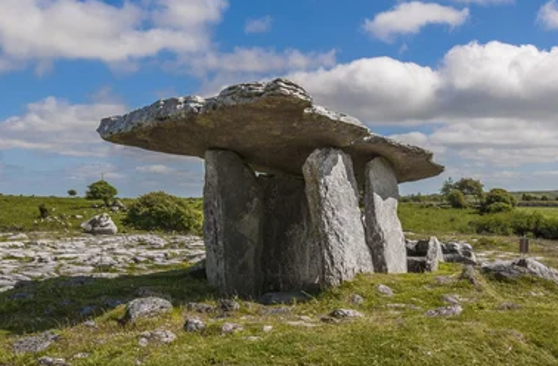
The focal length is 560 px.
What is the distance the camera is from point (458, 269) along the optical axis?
1566 centimetres

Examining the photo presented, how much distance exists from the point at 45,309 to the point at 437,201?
58.2 metres

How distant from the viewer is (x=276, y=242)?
14.9 metres

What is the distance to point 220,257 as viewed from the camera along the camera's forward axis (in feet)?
42.6

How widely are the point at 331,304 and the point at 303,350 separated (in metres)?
3.12

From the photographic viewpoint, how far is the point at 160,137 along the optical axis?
489 inches

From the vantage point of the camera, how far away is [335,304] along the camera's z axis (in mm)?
10613

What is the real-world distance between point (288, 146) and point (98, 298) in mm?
5433

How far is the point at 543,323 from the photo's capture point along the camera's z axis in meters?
8.83

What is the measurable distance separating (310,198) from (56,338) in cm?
581

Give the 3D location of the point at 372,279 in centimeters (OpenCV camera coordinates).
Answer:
(202, 208, 1194)

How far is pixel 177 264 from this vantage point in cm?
1988

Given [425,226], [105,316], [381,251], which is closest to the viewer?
[105,316]

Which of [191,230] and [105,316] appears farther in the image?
[191,230]

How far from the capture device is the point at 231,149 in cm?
1336

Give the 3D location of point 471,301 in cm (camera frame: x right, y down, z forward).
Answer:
(367, 227, 1055)

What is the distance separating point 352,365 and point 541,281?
751 cm

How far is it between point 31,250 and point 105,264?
6.95 metres

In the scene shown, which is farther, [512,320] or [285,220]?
[285,220]

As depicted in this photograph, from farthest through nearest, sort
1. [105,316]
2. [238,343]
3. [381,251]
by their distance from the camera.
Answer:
[381,251] → [105,316] → [238,343]

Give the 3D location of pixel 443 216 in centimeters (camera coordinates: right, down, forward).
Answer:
(1384, 281, 4682)

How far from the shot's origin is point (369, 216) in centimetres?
1392
